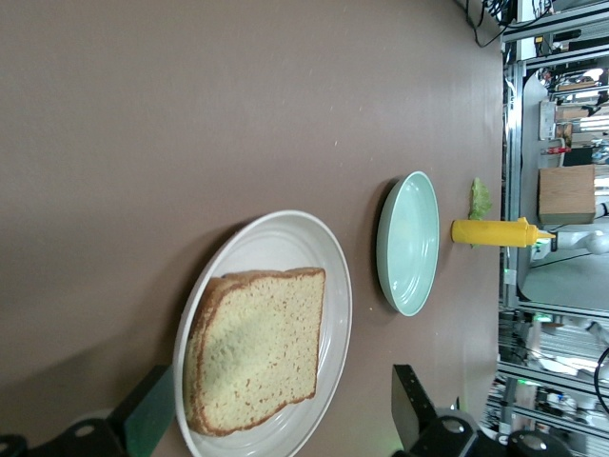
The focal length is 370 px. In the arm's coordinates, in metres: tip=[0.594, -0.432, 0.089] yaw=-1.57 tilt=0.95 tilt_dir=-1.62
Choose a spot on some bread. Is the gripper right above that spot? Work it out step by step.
Bread: at (252, 349)
Going straight down, the gripper lands at: (154, 325)
Gap right in the image ≈ 0.059 m
Gap up in the image ≈ -0.032 m
Image right, in the arm's axes = (cos(yaw), sin(yaw)) = (cos(-1.57), sin(-1.57)) = (0.001, -1.000)
Image up, in the arm's axes = (-sin(yaw), cos(yaw)) = (1.000, 0.001)
Move = gap right × image right + gap up × image up = 0.059 × (0.001, -1.000) + (-0.032) × (1.000, 0.001) = (-0.032, -0.059) m
Target = tip + move = (0.594, -0.432) + (-0.032, -0.059) = (0.562, -0.491) m
Length of the move = √((-0.032)² + (-0.059)²) = 0.067 m
Lined up (within 0.02 m)? 0.067 ≥ 0.02, so no
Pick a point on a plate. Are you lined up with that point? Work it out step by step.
Plate: at (409, 224)
Going straight down, the gripper lands at: (154, 325)
Gap right in the image ≈ 0.414 m
Gap up in the image ≈ 0.022 m
Image right, in the arm's axes = (cos(yaw), sin(yaw)) = (cos(-1.57), sin(-1.57)) = (0.001, -1.000)
Image up, in the arm's axes = (-sin(yaw), cos(yaw)) = (1.000, 0.001)
Move = gap right × image right + gap up × image up = 0.414 × (0.001, -1.000) + 0.022 × (1.000, 0.001) = (0.022, -0.414) m
Target = tip + move = (0.594, -0.432) + (0.022, -0.414) = (0.616, -0.846) m
Length of the move = √(0.022² + (-0.414)²) = 0.415 m
Lined up (within 0.02 m)? 0.415 ≥ 0.02, so no
